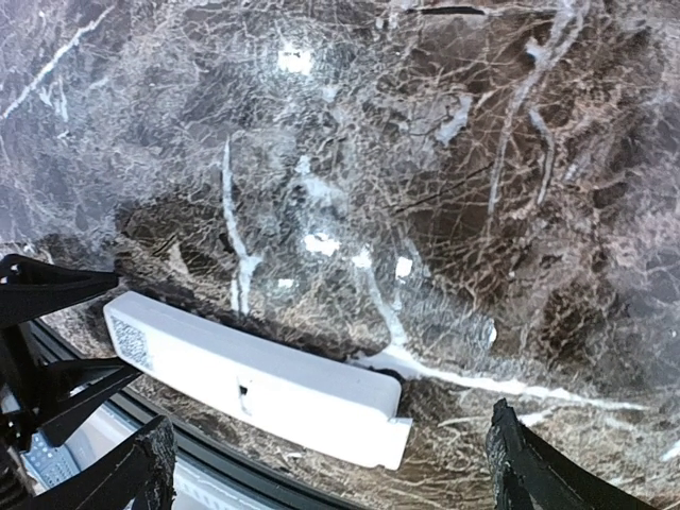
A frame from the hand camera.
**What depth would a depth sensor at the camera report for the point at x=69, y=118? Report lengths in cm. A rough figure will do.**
Approx. 16 cm

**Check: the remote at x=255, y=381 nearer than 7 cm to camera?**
No

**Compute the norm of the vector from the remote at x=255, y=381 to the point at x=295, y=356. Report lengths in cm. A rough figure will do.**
Approx. 2 cm

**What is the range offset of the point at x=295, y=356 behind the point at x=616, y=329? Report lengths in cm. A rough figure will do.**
Approx. 4 cm

